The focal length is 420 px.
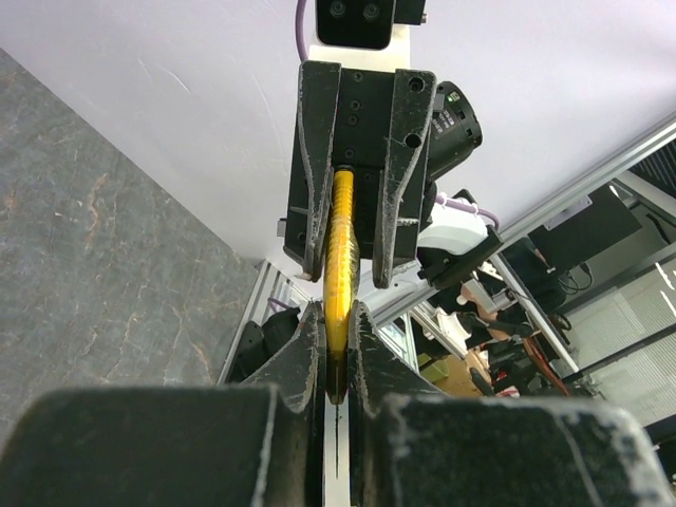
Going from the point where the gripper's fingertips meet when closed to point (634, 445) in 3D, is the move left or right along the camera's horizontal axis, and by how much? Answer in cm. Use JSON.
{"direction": "right", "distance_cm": 2.4}

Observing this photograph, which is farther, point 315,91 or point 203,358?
point 203,358

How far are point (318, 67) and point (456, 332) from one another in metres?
1.493

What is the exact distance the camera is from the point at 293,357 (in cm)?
9.2

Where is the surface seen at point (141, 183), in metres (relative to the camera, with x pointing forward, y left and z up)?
(0.766, 0.379, 0.132)

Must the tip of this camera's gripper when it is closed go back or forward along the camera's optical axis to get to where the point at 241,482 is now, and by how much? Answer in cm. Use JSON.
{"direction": "back", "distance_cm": 11.3}

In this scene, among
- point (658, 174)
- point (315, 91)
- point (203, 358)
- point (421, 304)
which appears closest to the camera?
point (315, 91)

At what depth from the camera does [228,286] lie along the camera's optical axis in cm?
78.7

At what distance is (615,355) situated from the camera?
3.863 m

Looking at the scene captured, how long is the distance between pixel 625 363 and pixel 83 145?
452.5 centimetres

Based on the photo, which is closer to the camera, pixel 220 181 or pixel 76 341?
pixel 76 341

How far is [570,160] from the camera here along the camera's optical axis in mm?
834

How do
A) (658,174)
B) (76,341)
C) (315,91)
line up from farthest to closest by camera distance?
(658,174) → (76,341) → (315,91)

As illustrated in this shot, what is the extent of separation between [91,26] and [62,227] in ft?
1.240

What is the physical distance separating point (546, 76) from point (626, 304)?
443.5 cm

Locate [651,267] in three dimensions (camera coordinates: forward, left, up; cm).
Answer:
(439.9, -329.0, -14.3)

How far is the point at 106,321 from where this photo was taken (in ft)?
1.787

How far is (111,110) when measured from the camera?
76.9 cm

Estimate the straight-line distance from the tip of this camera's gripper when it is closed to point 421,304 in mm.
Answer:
1364

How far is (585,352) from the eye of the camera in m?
4.176

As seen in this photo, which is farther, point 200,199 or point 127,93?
point 200,199

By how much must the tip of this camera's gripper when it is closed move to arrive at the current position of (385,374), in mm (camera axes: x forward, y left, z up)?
(-67, -10, -4)

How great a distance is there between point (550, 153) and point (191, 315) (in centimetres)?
74.3

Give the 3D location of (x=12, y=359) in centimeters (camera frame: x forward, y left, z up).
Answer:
(43.4, 35.2, -11.1)

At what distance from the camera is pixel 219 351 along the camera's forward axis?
2.200ft

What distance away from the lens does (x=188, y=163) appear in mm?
822

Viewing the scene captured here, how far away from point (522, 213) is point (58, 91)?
3.081ft
